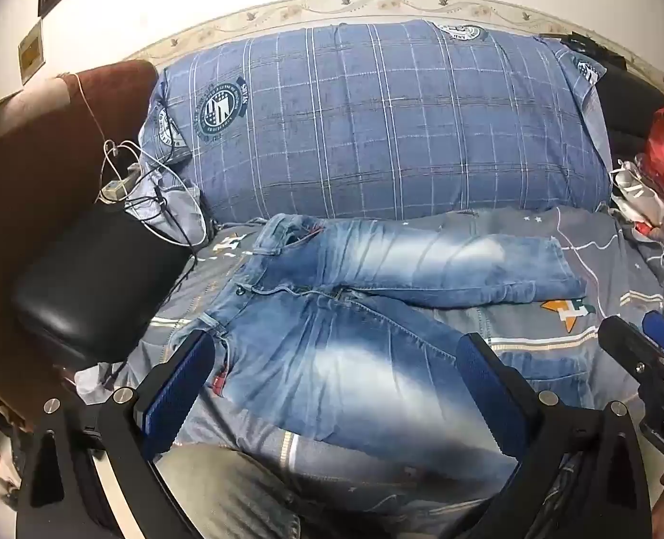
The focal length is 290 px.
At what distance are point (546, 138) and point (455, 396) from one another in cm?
62.9

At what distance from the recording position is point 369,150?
0.59m

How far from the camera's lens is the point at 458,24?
58.9 cm

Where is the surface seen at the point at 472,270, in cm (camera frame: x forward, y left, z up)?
(39.6, -20.5, -0.4)

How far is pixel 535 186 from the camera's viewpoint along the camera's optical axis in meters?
0.56

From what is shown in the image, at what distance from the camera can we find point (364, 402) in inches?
11.88

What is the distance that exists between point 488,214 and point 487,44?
16.71 inches

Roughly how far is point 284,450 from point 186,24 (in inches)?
45.73

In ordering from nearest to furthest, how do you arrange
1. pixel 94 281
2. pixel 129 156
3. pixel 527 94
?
pixel 94 281
pixel 527 94
pixel 129 156

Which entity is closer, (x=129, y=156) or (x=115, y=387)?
(x=115, y=387)

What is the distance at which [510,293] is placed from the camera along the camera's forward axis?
36.4 cm

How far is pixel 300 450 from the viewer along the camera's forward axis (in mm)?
280

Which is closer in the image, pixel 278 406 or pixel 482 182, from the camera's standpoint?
pixel 278 406

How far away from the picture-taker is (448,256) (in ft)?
1.39

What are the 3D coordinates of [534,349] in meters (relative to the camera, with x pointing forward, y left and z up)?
(0.311, -0.265, -0.109)

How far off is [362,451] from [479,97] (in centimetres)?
69.5

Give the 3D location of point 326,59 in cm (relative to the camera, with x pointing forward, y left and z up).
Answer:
(53.1, 1.5, 46.2)

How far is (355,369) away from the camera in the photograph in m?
0.33

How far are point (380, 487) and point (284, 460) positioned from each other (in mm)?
109

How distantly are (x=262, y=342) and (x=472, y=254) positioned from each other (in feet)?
1.09

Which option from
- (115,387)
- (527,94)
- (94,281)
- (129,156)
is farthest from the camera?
(129,156)

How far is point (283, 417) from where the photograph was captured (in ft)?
0.97

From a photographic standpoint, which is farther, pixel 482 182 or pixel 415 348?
pixel 482 182
